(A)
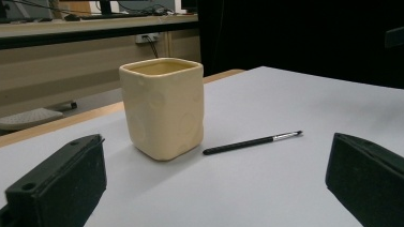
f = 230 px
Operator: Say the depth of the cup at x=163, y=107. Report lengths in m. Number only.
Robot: 0.249
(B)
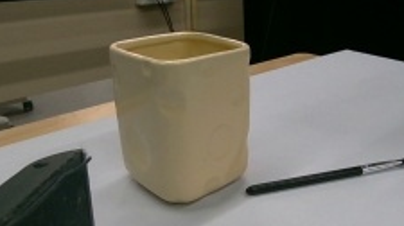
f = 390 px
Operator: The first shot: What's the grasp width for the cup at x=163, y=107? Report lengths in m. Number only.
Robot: 0.098
